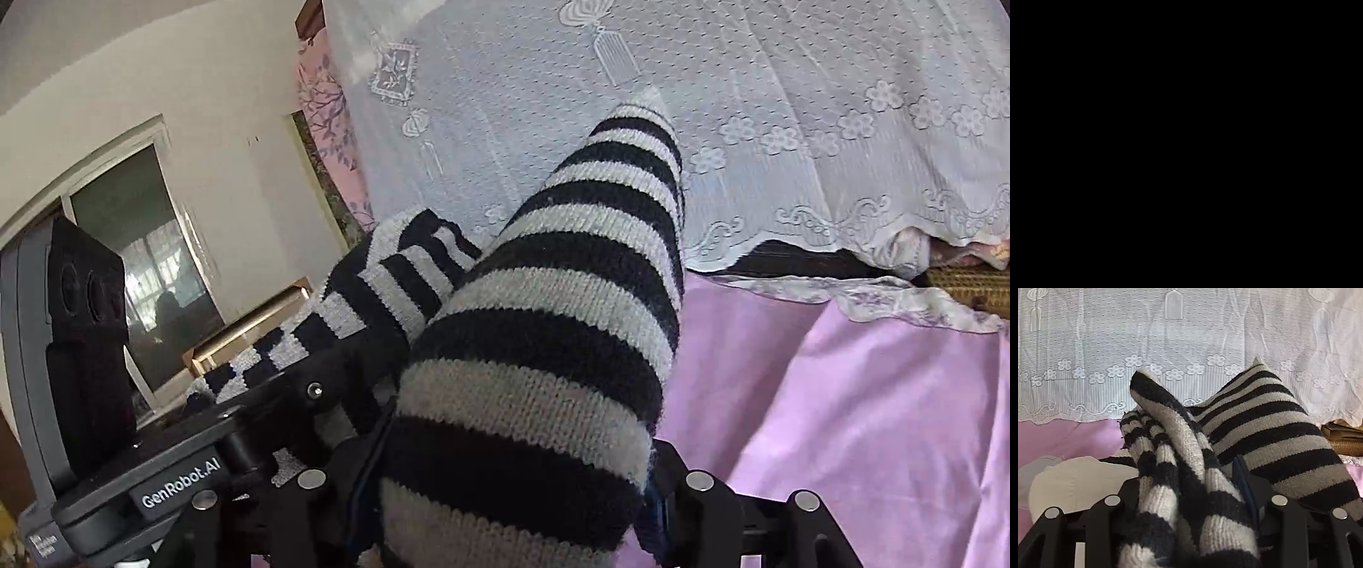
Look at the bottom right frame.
- the black-and-grey striped knitted sweater at column 1267, row 425 or point column 1341, row 337 in front: the black-and-grey striped knitted sweater at column 1267, row 425
- camera proximity point column 1309, row 461 vs point column 1247, row 416: point column 1309, row 461
- point column 1118, row 364 distance to camera: 54.7 cm
- point column 1097, row 365 depth estimate: 53.8 cm
